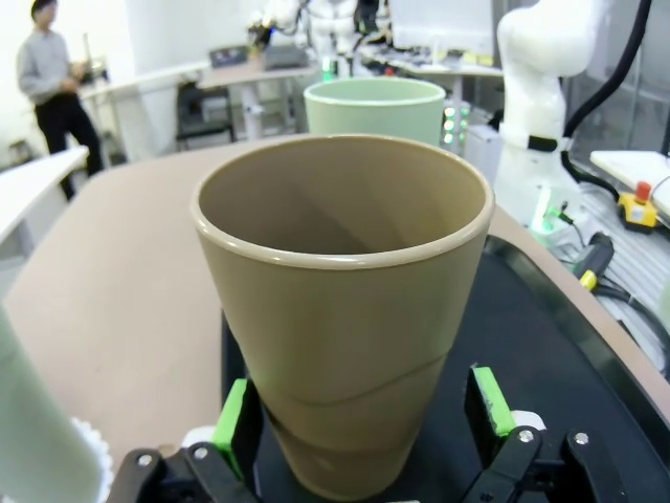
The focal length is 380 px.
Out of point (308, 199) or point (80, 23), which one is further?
point (80, 23)

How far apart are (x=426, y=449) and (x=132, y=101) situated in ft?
11.68

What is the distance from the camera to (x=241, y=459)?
101 mm

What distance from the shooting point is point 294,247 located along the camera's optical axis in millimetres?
149

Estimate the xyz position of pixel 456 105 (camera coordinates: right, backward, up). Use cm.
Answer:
(69.5, -198.0, 86.3)

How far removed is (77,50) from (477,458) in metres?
4.70

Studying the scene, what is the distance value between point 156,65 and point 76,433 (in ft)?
12.73

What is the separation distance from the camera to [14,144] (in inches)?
135.21

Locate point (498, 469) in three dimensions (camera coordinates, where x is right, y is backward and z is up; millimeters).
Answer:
(40, -76, -51)

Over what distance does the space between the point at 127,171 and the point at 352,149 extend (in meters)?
0.61

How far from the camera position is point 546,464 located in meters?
0.08

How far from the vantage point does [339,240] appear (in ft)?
0.51

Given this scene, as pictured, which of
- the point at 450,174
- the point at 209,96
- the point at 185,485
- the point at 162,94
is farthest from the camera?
the point at 162,94

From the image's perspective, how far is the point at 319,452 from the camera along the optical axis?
0.13m

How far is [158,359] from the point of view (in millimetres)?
256

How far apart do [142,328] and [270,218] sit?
21.0 centimetres

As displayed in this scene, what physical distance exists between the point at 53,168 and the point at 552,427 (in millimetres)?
1026

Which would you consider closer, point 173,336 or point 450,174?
point 450,174

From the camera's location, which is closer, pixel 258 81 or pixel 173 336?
pixel 173 336

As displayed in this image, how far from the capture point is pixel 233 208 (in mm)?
125

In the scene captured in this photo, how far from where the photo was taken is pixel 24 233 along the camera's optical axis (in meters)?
0.66

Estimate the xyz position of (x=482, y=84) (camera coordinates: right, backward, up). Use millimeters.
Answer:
(1289, -2938, 1513)

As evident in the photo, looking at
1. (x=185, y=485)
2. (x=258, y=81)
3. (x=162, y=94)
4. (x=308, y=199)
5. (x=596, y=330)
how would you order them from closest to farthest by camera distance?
(x=185, y=485), (x=308, y=199), (x=596, y=330), (x=258, y=81), (x=162, y=94)
